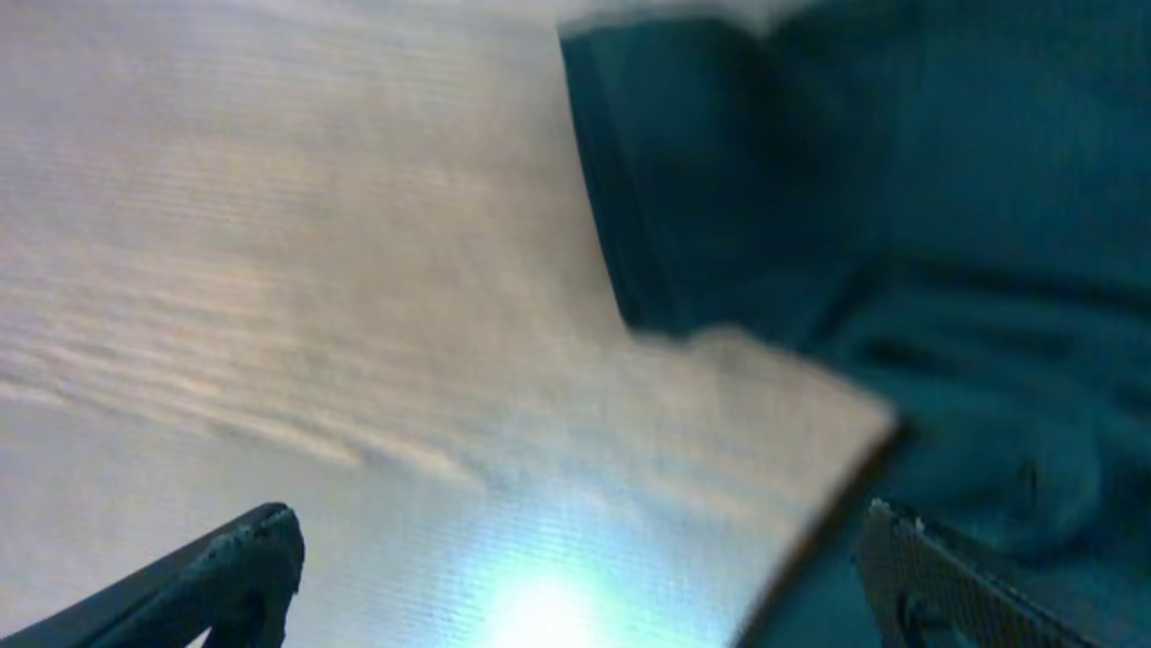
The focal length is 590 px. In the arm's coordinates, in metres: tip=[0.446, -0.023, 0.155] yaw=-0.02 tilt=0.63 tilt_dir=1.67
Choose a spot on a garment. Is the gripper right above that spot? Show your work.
Garment: pixel (869, 170)
Spot straight below the gripper: (610, 464)
Gap right in the picture ≈ 0.115 m
Gap up in the picture ≈ 0.129 m
Picture right, in the arm's axes = (cos(yaw), sin(yaw)) = (cos(-0.02), sin(-0.02)) = (1.000, -0.020)
Picture up, in the arm's axes = (-sin(yaw), cos(yaw)) = (0.020, 1.000)
Move = gap right · picture right + gap up · picture up = 0.115 · (1.000, -0.020) + 0.129 · (0.020, 1.000) = (0.118, 0.127) m
New position = tip + move = (0.446, -0.023) + (0.118, 0.127) = (0.564, 0.104) m
Distance to move = √(0.118² + 0.127²) = 0.173 m
Lined up (within 0.02 m)? 0.173 ≥ 0.02, so no
